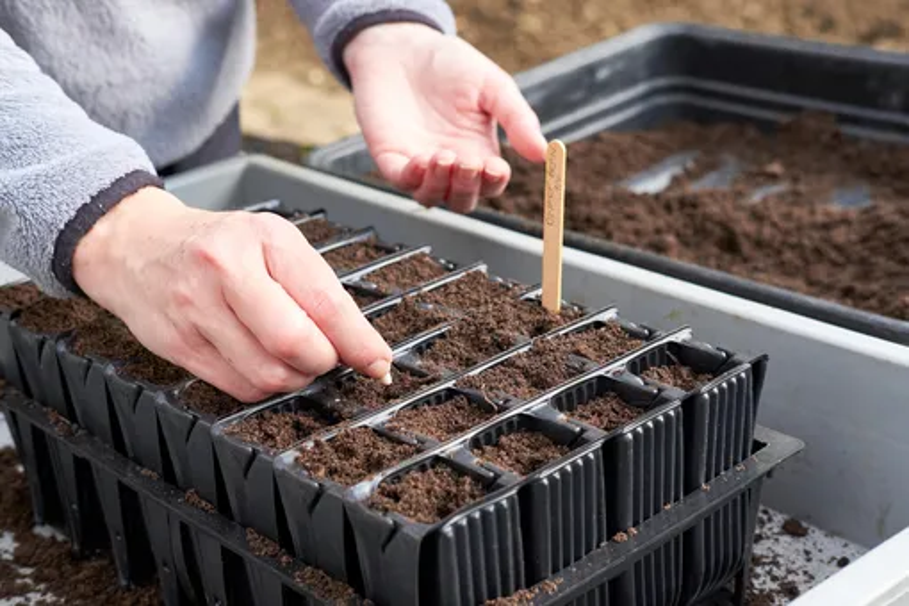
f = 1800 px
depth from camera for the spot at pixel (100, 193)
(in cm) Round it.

85 cm

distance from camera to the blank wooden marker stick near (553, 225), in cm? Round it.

90 cm

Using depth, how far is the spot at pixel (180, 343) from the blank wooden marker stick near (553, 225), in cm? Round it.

20 cm

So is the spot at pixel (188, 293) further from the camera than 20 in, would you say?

yes

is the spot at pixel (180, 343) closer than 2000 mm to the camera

yes

